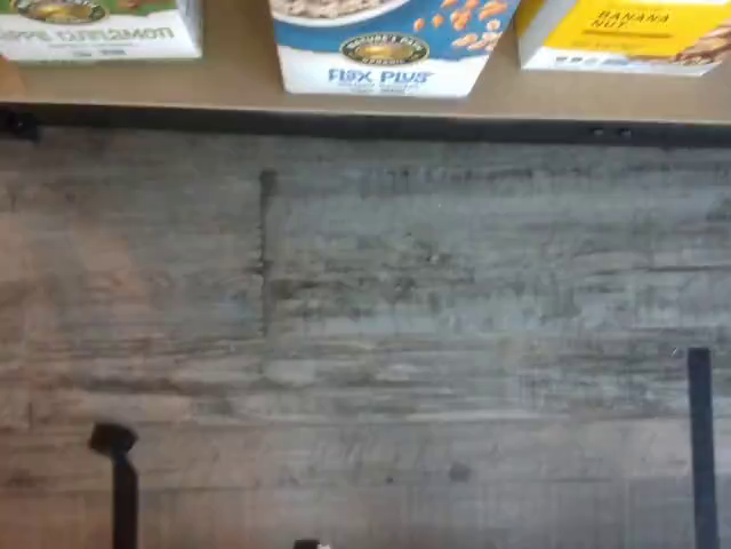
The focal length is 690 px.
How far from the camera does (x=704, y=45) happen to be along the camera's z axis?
425 mm

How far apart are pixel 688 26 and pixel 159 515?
1.623 ft

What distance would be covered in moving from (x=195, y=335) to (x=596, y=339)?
320 millimetres

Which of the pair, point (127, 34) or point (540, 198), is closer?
point (127, 34)

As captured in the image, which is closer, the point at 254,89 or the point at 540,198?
the point at 254,89

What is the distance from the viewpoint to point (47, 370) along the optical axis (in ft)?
1.755

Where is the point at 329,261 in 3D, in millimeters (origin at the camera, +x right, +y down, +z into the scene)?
(-36, -20, 547)

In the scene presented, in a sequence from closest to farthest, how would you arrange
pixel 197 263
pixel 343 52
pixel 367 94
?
pixel 343 52 < pixel 367 94 < pixel 197 263

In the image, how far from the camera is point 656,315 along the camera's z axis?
1.838 feet

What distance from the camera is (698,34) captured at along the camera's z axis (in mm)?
408

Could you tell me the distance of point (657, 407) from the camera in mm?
559

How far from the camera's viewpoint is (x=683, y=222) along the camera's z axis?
22.20 inches

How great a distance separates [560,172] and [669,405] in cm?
20.8

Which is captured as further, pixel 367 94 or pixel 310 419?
pixel 310 419

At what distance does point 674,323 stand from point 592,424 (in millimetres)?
106

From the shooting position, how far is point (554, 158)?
1.836 feet

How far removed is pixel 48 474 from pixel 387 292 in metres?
0.297

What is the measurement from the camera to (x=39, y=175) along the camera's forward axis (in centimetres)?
53.9

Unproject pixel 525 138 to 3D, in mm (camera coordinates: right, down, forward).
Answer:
(118, -115, 539)

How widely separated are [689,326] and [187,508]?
42.4 cm

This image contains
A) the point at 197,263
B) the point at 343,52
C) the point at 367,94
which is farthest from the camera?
the point at 197,263

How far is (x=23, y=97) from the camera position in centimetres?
46.0

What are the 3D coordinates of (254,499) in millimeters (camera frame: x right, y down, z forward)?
(-95, 165, 540)
